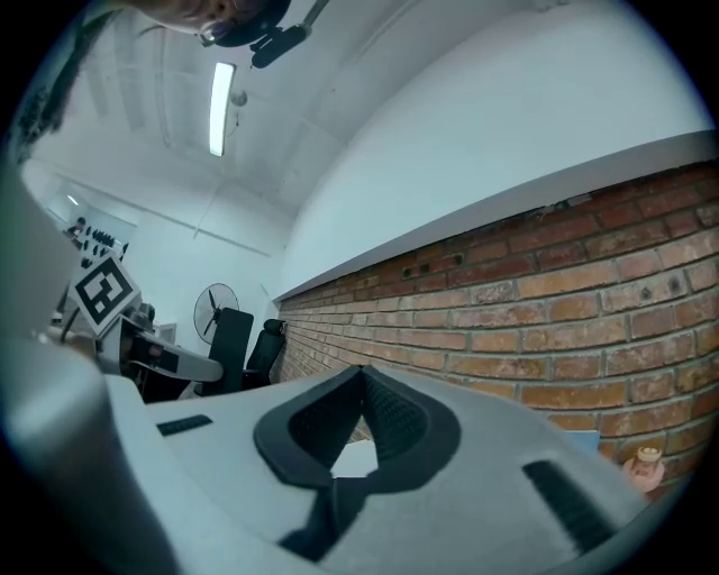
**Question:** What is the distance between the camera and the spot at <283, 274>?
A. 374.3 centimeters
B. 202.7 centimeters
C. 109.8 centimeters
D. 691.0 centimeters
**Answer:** B.

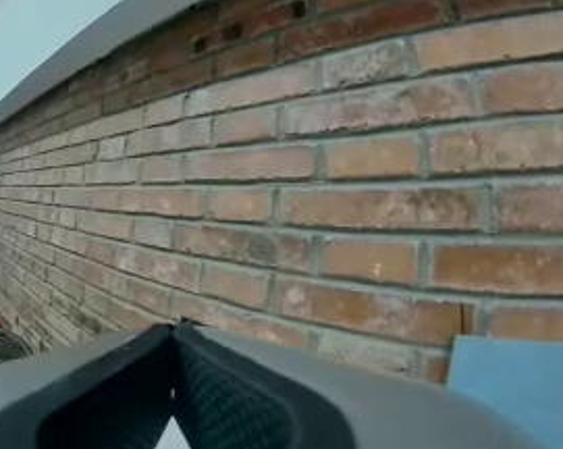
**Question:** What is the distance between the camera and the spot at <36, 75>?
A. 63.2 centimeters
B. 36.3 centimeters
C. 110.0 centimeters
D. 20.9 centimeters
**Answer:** A.

